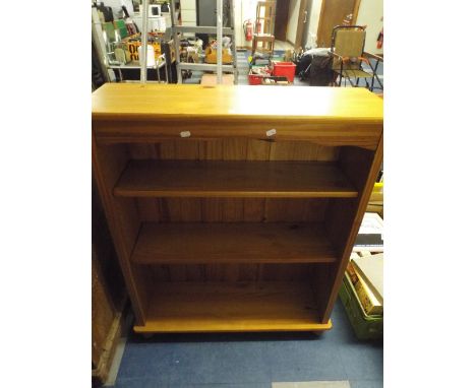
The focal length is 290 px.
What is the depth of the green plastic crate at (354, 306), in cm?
148.2
